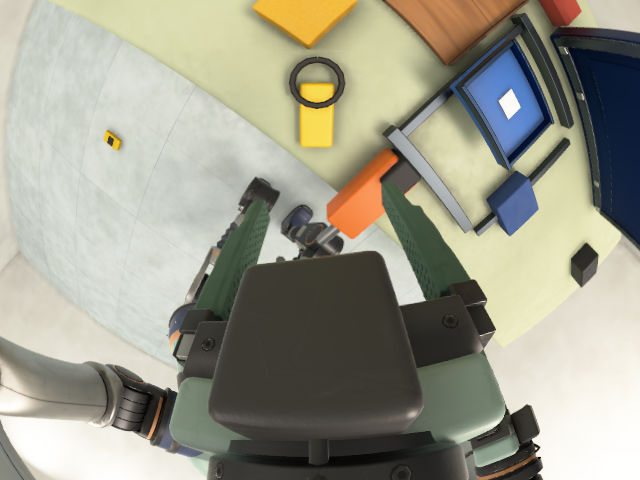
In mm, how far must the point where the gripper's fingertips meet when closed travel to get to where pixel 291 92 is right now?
227

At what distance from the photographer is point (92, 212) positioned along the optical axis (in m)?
1.205

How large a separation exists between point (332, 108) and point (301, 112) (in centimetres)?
4.5

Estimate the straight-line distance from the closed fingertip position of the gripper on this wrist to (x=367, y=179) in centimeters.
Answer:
19.9

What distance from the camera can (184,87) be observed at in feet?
2.813

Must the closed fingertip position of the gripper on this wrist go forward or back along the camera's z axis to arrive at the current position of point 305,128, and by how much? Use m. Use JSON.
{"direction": "forward", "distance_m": 0.163}

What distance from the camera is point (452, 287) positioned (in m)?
0.075

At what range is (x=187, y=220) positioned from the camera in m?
1.278

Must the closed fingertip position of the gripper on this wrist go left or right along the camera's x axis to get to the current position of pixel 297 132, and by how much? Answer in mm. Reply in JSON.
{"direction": "left", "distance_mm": 38}

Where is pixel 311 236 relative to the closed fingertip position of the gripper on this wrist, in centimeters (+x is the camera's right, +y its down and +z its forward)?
(-3.3, 1.5, 69.6)

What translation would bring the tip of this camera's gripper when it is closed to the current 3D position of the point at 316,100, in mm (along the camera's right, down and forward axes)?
(-8, -172, 139)

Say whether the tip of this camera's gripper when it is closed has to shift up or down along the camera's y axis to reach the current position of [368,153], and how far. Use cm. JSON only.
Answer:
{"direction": "up", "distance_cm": 11.3}

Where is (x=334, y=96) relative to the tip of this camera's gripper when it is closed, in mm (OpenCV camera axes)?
(18, -175, 132)

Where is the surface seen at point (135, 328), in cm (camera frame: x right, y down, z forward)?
(-206.8, 99.2, 203.2)

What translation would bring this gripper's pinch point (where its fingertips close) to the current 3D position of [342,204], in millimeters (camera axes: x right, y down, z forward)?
(32, -27, 199)

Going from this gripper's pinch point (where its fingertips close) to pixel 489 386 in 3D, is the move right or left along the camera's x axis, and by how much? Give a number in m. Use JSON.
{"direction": "right", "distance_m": 0.035}

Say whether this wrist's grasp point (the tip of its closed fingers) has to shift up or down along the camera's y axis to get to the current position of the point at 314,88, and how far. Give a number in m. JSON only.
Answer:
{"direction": "up", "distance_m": 0.187}

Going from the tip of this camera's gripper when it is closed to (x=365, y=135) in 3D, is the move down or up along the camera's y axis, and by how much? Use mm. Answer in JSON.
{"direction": "up", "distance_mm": 138}

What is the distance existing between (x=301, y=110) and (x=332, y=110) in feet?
0.147

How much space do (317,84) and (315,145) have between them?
9.3 centimetres
